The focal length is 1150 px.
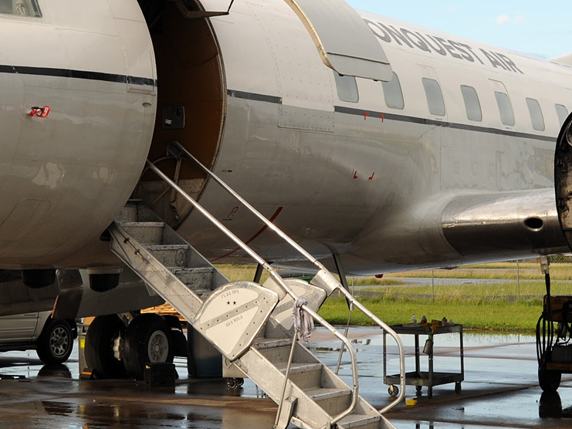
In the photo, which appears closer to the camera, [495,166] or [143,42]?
[143,42]

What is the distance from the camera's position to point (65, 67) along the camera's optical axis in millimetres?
8660

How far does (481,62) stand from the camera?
15323 mm

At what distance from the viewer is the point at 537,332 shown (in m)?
16.4

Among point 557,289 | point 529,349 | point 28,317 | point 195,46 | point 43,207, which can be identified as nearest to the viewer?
point 43,207

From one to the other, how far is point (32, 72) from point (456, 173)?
6697mm

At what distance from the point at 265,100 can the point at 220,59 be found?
0.63m

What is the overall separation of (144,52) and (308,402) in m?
3.10

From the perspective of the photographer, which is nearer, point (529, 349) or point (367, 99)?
point (367, 99)

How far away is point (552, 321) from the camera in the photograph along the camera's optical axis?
16324 millimetres

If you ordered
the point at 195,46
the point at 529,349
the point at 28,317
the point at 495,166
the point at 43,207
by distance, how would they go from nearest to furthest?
the point at 43,207
the point at 195,46
the point at 495,166
the point at 28,317
the point at 529,349

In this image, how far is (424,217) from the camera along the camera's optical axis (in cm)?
1317

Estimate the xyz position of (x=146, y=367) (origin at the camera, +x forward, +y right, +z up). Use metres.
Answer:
(16.59, -2.01, -2.20)

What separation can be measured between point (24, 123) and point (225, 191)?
2552mm

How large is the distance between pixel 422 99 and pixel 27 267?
5.26 metres

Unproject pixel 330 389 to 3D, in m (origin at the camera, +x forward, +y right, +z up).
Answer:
(9.26, 0.35, -1.38)

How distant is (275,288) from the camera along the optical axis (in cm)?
974

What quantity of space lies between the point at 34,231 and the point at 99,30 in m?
1.69

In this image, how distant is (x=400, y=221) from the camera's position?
514 inches

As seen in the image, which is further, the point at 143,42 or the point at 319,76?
the point at 319,76

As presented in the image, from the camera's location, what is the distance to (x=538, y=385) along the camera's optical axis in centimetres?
1689

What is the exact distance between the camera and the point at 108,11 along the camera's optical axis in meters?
9.22

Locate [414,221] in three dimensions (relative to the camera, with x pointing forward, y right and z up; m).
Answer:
(13.14, 1.45, -0.07)
